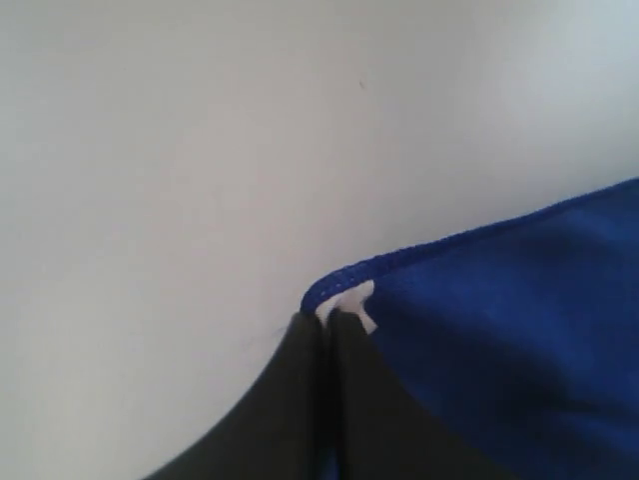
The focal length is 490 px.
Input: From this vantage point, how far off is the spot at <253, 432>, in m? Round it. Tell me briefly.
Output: From the lens, the spot at <253, 432> is about 0.07 m away.
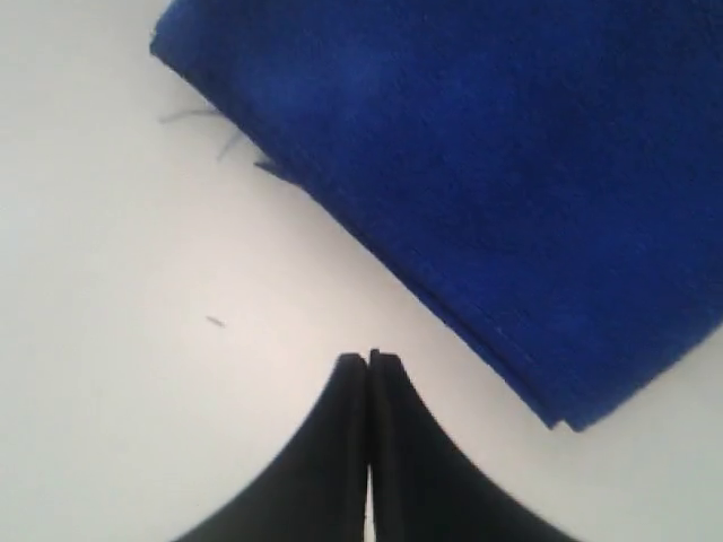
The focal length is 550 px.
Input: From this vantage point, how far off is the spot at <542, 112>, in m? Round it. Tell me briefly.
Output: From the lens, the spot at <542, 112> is about 0.16 m away.
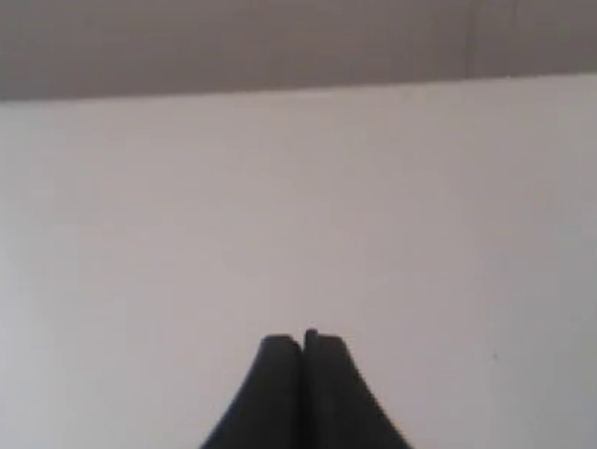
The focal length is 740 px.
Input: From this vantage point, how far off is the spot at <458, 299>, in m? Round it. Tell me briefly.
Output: From the lens, the spot at <458, 299> is about 0.50 m away.
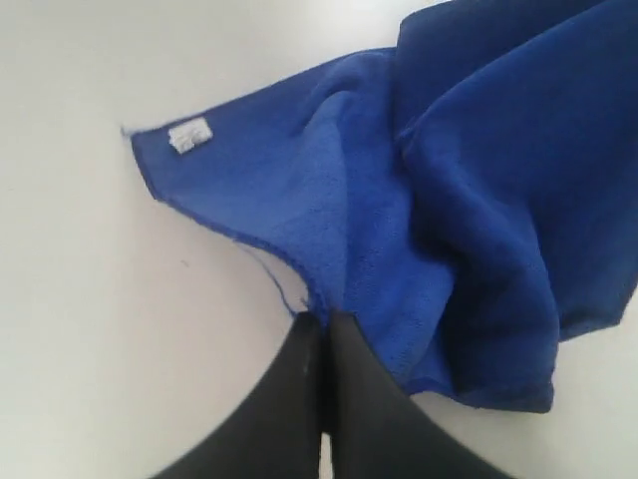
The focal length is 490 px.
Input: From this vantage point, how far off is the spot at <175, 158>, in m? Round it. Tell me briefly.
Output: From the lens, the spot at <175, 158> is about 0.34 m away.
